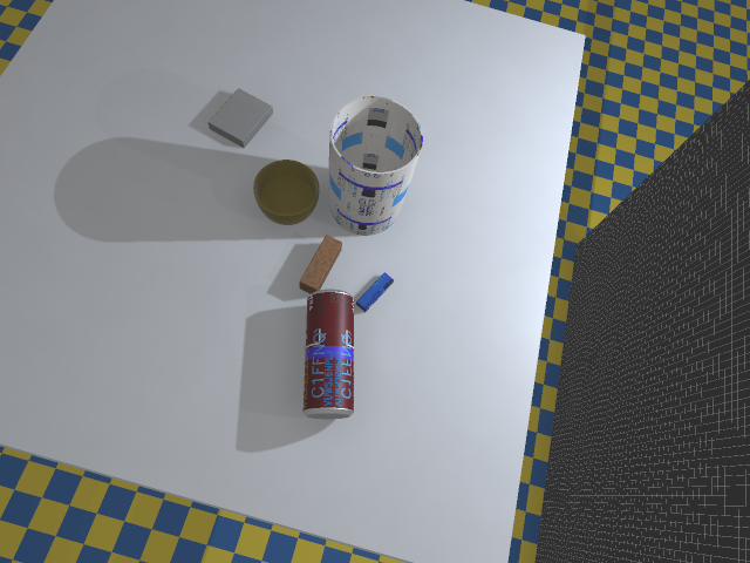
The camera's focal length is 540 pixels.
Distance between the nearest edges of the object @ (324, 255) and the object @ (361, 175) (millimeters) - 26 mm
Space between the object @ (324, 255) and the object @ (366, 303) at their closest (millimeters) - 46 mm
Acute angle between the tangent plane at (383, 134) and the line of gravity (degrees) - 1°
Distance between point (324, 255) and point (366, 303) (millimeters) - 75 mm
